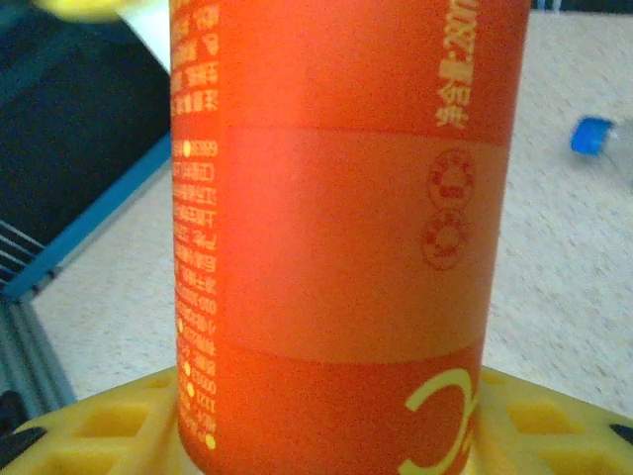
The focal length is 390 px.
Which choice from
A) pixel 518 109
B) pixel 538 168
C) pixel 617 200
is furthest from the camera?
pixel 518 109

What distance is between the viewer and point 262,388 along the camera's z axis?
5.2 centimetres

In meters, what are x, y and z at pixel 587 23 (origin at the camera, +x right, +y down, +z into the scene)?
(0.315, -0.255, 0.449)

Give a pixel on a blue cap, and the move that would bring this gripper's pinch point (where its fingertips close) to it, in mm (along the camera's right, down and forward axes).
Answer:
(593, 134), offset (228, -124, 226)

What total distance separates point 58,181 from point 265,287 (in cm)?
65.8

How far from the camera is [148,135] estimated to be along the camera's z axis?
2.098 feet

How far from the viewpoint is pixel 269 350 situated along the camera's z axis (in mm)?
51

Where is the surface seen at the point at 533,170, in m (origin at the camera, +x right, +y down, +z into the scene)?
(0.205, -0.067, 0.365)

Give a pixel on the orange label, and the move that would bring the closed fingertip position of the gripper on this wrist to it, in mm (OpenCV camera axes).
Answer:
(336, 237), offset (1, -35, -46)

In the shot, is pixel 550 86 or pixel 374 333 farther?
pixel 550 86

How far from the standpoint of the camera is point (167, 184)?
1.841 ft

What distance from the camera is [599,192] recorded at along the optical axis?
33.1cm

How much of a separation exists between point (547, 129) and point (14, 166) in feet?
2.193

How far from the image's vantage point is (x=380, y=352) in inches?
1.99

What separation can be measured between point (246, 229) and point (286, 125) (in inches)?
0.55

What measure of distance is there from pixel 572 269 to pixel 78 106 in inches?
25.18

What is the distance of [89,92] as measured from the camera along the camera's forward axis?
555mm

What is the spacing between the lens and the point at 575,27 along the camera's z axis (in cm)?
45.1

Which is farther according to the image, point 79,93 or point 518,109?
point 79,93
